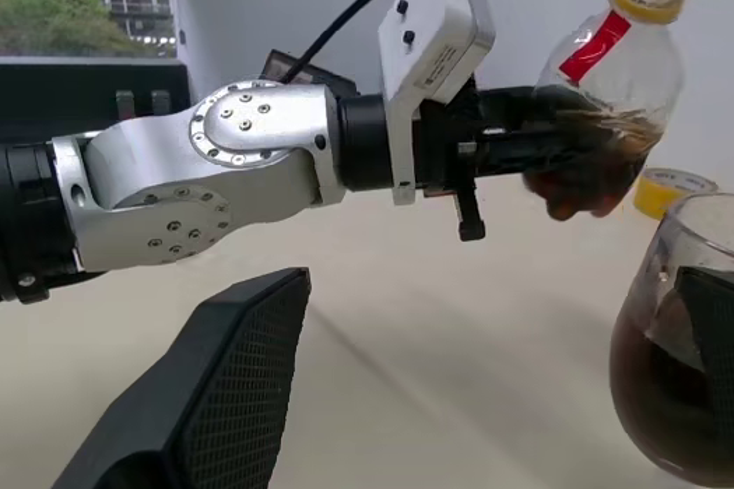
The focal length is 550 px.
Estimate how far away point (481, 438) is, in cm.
29.8
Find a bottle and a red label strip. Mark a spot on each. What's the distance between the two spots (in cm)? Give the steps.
Bottle: at (610, 81), depth: about 25.1 cm
Red label strip: at (614, 28), depth: about 24.0 cm
Offset across the image: about 2.0 cm
Depth offset = 25.1 - 24.0 = 1.1 cm
Total distance = sqrt(offset across the image^2 + depth offset^2) = sqrt(2.0^2 + 1.1^2) = 2.3 cm
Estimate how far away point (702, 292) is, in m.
0.097
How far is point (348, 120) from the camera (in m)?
0.252
